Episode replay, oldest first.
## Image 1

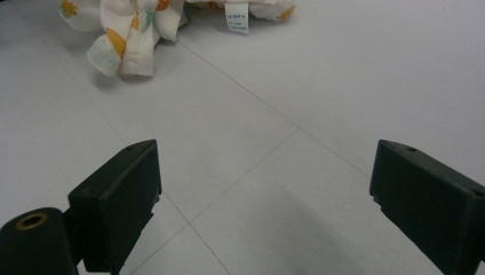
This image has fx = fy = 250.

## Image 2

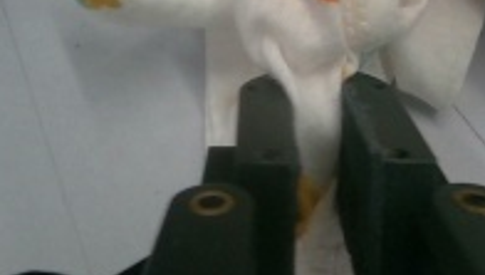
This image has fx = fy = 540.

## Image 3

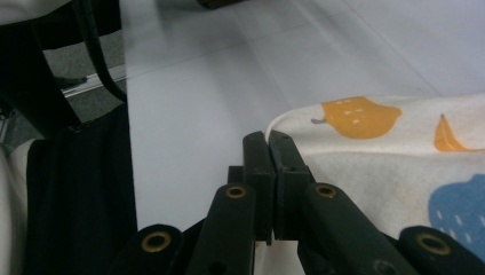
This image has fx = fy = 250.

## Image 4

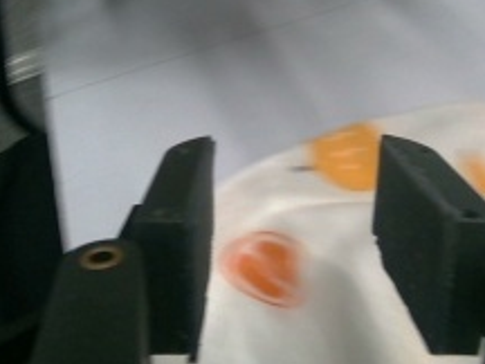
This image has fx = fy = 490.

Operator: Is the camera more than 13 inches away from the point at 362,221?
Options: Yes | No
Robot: No
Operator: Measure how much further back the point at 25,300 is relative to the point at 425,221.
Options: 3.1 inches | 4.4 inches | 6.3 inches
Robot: 6.3 inches
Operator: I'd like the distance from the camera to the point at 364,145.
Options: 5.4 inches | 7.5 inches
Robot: 7.5 inches
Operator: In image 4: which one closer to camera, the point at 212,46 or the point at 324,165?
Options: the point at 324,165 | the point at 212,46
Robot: the point at 324,165
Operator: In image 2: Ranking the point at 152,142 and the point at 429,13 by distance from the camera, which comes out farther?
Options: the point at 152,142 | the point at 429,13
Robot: the point at 152,142
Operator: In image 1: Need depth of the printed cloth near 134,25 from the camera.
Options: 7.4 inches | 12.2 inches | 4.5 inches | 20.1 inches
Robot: 7.4 inches
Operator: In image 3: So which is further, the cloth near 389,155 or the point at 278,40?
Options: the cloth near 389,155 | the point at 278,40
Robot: the point at 278,40
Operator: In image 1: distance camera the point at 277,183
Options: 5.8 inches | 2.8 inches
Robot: 5.8 inches
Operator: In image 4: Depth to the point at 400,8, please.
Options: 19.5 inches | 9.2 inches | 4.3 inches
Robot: 9.2 inches
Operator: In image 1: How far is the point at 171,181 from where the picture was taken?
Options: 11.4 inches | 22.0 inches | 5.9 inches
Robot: 5.9 inches
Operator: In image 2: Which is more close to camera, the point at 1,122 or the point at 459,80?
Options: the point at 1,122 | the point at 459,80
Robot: the point at 459,80
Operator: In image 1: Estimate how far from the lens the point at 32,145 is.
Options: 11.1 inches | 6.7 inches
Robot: 6.7 inches
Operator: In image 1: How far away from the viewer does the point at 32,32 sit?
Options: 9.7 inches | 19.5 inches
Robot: 9.7 inches
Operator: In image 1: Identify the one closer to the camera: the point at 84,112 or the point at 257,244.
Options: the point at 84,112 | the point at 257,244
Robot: the point at 257,244
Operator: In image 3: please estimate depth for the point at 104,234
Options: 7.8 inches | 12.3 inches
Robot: 7.8 inches
